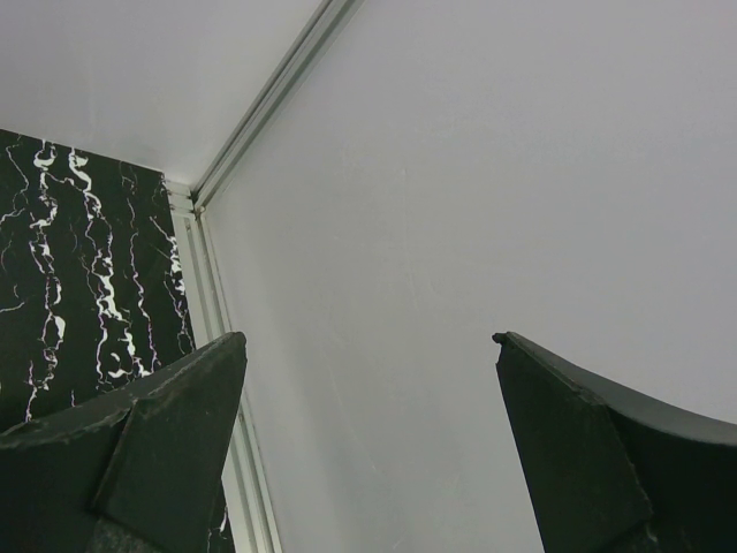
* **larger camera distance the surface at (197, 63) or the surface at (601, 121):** surface at (197, 63)
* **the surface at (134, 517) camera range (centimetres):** 8.1
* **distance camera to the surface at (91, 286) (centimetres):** 53.4
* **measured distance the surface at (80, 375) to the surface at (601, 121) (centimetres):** 55.3
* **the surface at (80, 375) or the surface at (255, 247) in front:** surface at (80, 375)
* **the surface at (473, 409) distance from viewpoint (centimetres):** 40.7
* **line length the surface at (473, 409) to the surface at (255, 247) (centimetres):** 40.0
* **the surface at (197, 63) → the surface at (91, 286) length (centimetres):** 31.2
